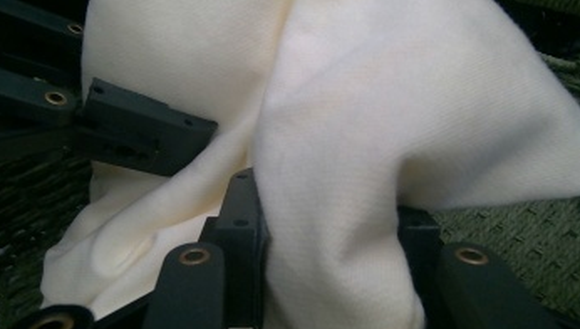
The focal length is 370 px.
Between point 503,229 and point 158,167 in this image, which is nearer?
point 158,167

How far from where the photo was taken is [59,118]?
0.095m

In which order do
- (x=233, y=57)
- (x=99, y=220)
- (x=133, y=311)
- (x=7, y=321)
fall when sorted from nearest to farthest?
1. (x=133, y=311)
2. (x=233, y=57)
3. (x=99, y=220)
4. (x=7, y=321)

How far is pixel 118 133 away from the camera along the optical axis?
0.293 ft

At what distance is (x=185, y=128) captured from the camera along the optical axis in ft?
0.307

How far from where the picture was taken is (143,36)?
4.37 inches

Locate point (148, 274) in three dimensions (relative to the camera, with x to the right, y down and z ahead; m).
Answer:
(-0.038, 0.030, 0.096)

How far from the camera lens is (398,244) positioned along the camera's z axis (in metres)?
0.072

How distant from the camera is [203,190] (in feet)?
0.337

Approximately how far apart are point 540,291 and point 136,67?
0.235 m

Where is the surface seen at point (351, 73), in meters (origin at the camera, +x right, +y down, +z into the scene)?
(0.014, -0.021, 0.084)

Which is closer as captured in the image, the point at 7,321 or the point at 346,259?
the point at 346,259

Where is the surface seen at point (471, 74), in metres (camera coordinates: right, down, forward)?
(0.037, -0.018, 0.076)

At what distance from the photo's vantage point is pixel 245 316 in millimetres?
72

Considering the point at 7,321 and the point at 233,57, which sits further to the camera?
the point at 7,321

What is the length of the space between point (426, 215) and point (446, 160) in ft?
0.044

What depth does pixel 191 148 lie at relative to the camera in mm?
101

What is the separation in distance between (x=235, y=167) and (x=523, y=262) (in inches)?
7.96

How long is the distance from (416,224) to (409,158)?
1.5 centimetres

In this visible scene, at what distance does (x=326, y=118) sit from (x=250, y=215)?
26 mm

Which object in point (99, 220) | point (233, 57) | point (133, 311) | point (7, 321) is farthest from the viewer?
point (7, 321)

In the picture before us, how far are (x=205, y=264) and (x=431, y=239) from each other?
0.046m

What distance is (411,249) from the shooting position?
0.076 m
